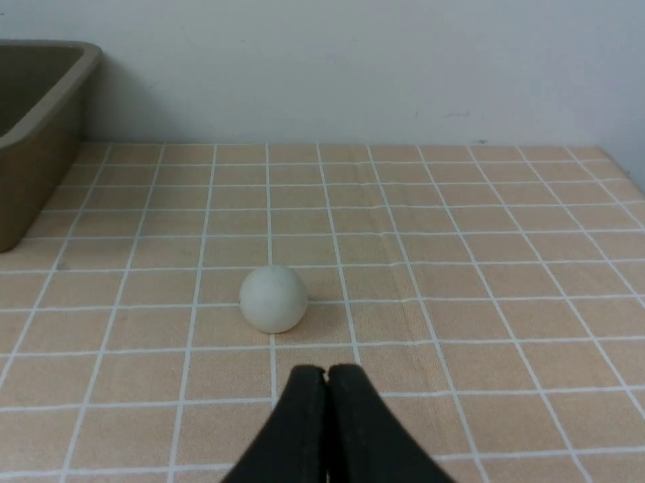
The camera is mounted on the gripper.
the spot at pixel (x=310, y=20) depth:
20.4 inches
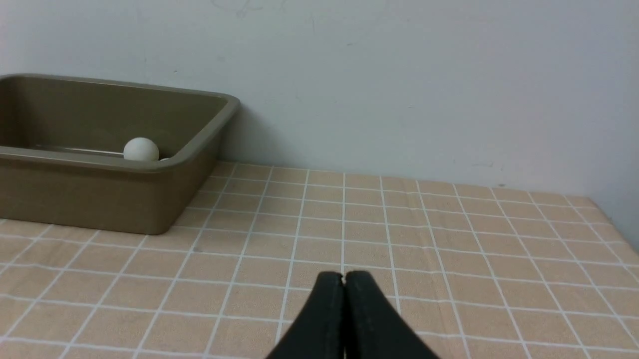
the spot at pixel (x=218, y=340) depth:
13.0 inches
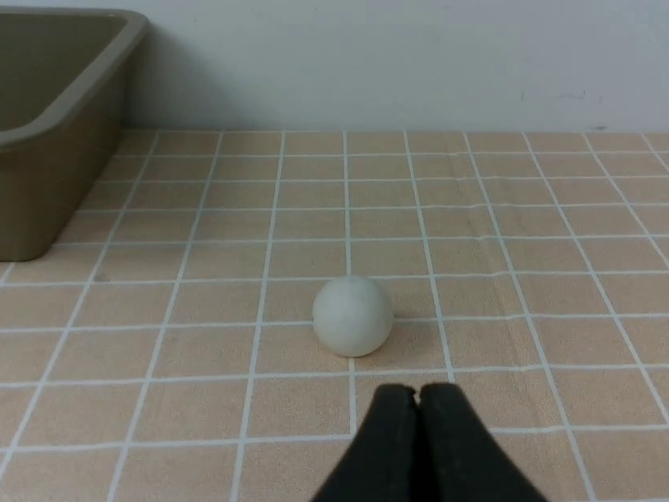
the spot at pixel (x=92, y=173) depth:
19.5 inches
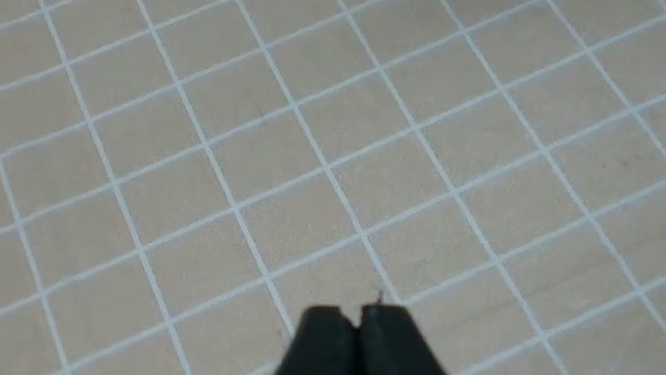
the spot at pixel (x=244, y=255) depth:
17.2 inches
